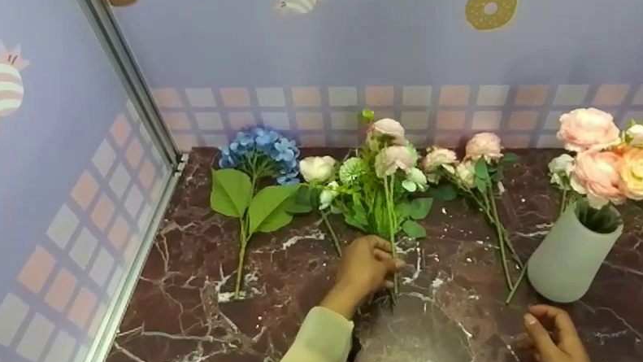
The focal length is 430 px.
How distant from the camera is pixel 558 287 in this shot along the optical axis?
2.268ft

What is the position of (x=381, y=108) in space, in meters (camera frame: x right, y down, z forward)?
(0.129, -0.156, 0.903)

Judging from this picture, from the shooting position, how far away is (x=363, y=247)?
2.254 ft

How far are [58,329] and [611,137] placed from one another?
0.892 meters

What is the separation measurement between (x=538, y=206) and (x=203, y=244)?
68.3 cm

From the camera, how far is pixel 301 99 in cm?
91.9

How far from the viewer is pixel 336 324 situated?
1.960 ft

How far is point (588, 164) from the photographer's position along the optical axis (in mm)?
536

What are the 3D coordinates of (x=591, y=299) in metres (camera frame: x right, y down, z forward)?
(0.466, 0.203, 0.732)

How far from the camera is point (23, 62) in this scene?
2.113 feet

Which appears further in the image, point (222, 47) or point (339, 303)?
point (222, 47)

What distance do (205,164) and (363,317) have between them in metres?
0.516

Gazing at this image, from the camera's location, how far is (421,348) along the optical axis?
711 mm

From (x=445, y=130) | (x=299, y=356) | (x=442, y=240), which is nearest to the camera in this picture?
(x=299, y=356)

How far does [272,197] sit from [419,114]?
1.189ft

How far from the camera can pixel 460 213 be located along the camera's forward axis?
2.838 feet

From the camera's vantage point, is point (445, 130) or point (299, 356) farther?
point (445, 130)

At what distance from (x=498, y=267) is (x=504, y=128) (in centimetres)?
31.2

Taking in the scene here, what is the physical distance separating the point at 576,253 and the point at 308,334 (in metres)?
0.411

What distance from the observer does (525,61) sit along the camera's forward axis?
803 millimetres

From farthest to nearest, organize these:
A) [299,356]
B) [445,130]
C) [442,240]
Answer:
[445,130], [442,240], [299,356]

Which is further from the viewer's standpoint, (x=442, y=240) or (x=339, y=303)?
(x=442, y=240)

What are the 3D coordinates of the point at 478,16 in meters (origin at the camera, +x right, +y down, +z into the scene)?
(0.280, -0.293, 0.733)
